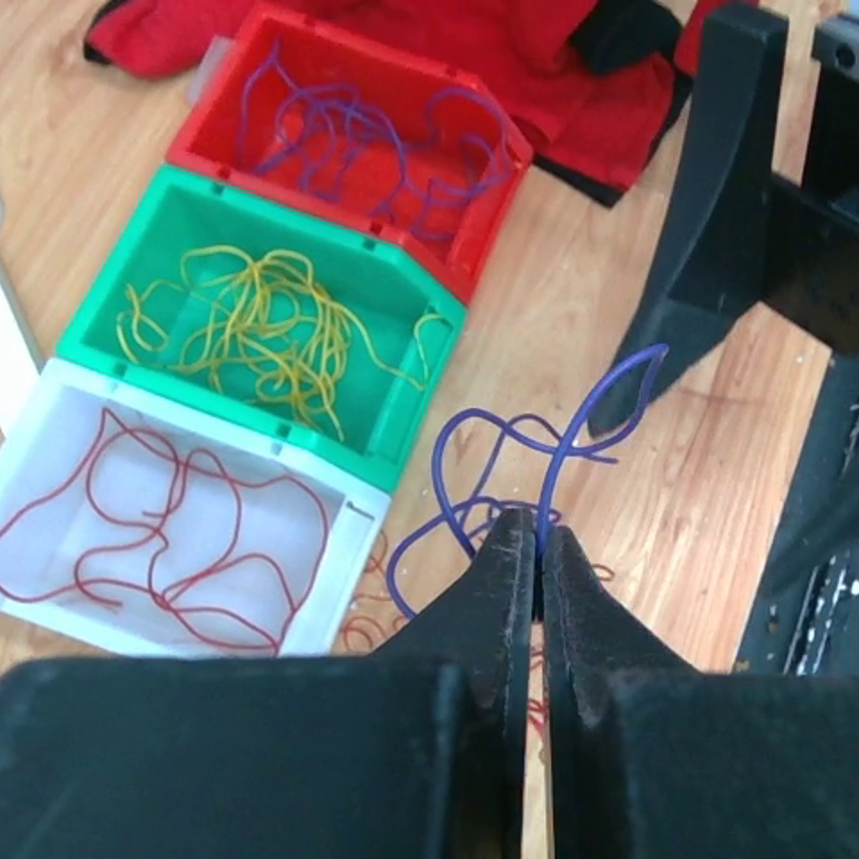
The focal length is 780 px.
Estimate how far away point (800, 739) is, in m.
0.03
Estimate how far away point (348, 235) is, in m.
0.42
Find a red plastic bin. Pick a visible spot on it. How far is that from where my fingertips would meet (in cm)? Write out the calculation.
Where the fingertips would meet: pixel (537, 533), depth ≈ 14.9 cm
Red plastic bin: pixel (314, 165), depth ≈ 50.6 cm
Forward = object depth - fingertip depth = 50.6 - 14.9 = 35.7 cm
Right of the fingertips ≈ -14.9 cm
Down from the fingertips ≈ -19.7 cm
Distance = sqrt(forward^2 + right^2 + down^2) = sqrt(35.7^2 + (-14.9)^2 + (-19.7)^2) = 43.4 cm
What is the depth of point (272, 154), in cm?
50.2
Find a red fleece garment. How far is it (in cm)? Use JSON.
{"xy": [587, 117], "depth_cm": 52.5}
